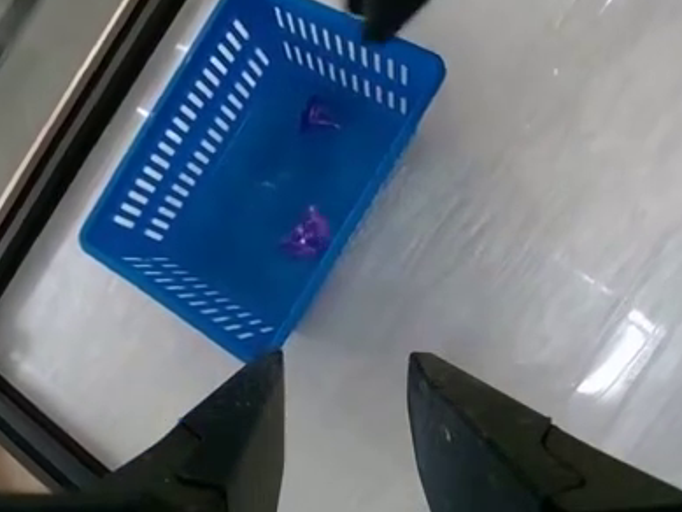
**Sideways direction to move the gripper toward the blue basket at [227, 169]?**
left

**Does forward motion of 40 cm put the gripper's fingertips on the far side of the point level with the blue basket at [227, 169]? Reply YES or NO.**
YES

